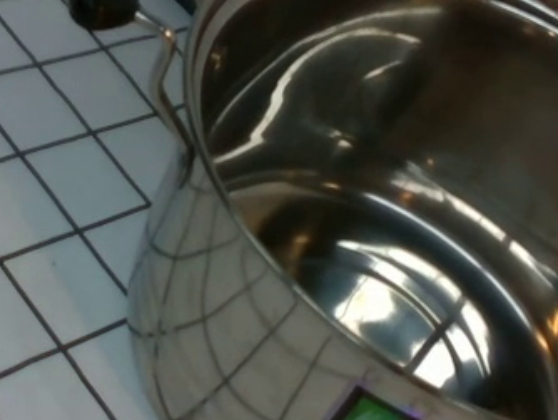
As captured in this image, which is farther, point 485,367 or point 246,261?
point 485,367

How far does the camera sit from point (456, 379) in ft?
1.493

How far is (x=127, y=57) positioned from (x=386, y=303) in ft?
0.604

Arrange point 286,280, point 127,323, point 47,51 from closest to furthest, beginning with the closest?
point 286,280
point 127,323
point 47,51

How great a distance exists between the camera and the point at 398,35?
0.443m

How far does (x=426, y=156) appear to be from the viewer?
48.2 centimetres

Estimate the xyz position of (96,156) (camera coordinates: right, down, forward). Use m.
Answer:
(-0.085, -0.025, 0.472)

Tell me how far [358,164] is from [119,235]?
11.9 cm

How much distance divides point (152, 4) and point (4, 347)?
24.4cm

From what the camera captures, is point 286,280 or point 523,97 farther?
point 523,97

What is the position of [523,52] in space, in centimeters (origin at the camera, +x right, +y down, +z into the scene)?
(10.1, -6.5, 44.4)

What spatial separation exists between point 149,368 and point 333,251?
4.98 inches

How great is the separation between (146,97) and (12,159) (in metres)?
0.084

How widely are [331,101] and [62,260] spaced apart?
137 mm

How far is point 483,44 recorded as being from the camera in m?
0.446

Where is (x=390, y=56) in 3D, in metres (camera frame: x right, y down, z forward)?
(0.047, -0.065, 0.449)

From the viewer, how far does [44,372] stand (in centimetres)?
38.4

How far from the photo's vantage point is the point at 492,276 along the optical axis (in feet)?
1.585

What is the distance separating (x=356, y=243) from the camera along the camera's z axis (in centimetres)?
48.3

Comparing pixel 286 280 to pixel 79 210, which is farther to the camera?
pixel 79 210

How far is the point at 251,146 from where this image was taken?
1.474ft

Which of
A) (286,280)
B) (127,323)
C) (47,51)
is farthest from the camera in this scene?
(47,51)

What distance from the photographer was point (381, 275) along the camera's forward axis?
1.569 feet
